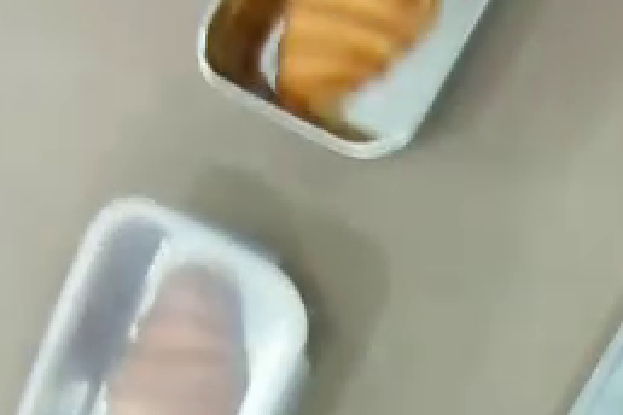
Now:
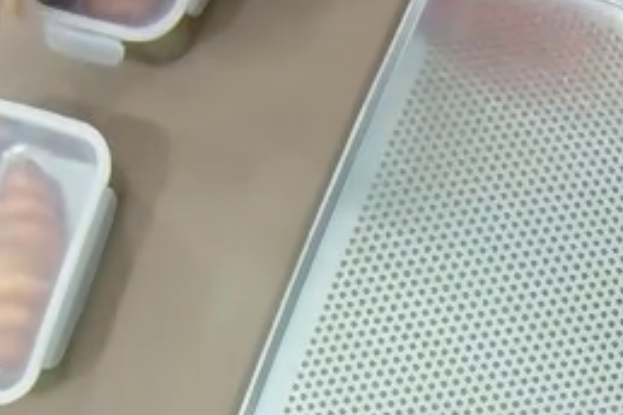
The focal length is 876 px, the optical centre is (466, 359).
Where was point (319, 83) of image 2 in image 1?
[598, 220]
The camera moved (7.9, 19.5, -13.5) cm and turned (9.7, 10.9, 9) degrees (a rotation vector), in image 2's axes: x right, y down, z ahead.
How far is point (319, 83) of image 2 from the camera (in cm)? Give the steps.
Same point in image 1: (598, 220)
Lens distortion: too large to triangulate
Depth ≈ 58.8 cm
